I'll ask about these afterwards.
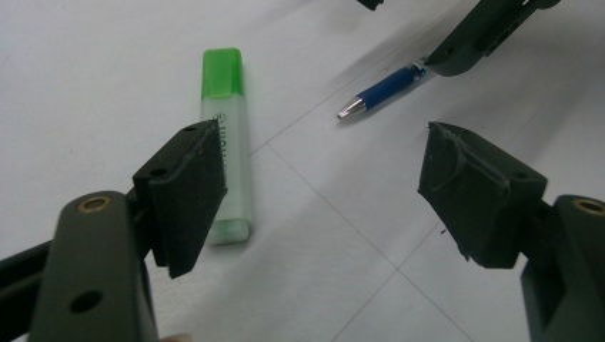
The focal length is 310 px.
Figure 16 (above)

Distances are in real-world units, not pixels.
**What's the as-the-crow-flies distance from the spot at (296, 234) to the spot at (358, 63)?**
4.8 inches

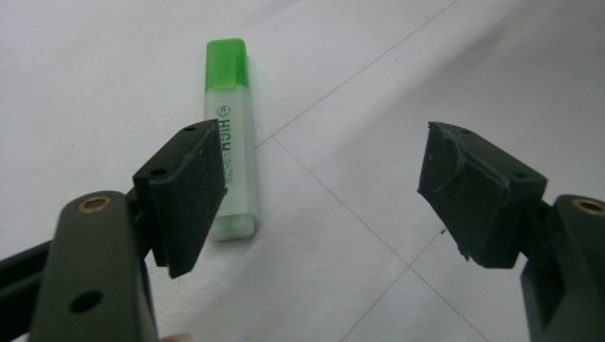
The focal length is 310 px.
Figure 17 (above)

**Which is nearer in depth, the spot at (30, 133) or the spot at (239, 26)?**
The spot at (30, 133)

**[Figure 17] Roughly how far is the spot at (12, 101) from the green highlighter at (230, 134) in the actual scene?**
5.5 inches

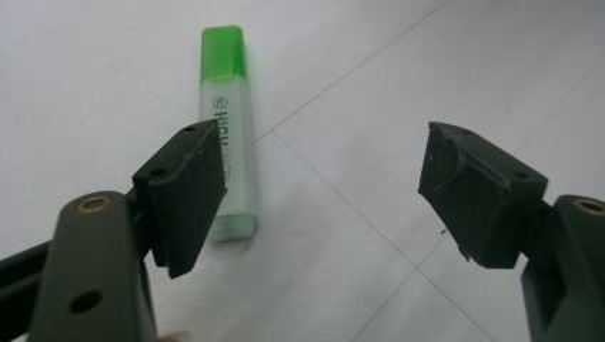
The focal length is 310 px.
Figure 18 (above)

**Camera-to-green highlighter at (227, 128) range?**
5.6 inches

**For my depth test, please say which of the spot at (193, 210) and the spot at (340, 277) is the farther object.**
The spot at (340, 277)

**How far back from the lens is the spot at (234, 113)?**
5.8 inches

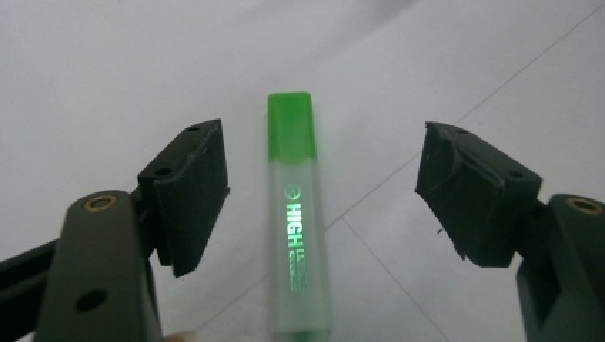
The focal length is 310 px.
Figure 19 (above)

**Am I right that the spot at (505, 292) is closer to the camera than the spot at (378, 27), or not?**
Yes

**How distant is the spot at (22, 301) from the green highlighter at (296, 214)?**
3.7 inches

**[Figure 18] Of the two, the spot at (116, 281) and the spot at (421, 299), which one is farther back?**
The spot at (421, 299)

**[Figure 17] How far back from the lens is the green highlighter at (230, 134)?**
6.0 inches

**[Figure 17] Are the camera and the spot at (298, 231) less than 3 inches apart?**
No

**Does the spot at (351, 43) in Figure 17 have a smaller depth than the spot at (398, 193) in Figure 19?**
No

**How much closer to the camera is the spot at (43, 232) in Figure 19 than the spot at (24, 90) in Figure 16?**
1.6 inches

